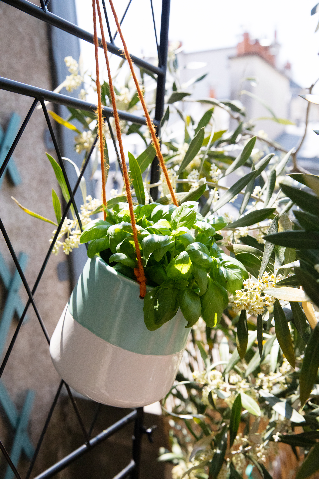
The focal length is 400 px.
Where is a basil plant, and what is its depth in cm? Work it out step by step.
Position in the image: (170, 260)
Edges: (94, 220), (227, 296)
Apparent size = √((227 - 94)² + (296 - 220)²) = 153 px
Actual size ≈ 17.2 cm
Distance = focal length × actual size / apparent size = 400 × 17.2 / 153 = 45.0 cm
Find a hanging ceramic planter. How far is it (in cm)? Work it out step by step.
Position in the image: (114, 341)
Edges: (77, 283), (156, 400)
Apparent size = √((156 - 77)² + (400 - 283)²) = 141 px
Actual size ≈ 16.2 cm
Distance = focal length × actual size / apparent size = 400 × 16.2 / 141 = 46.0 cm
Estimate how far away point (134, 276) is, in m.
0.46
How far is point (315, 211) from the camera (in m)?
0.40
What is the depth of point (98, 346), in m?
0.46
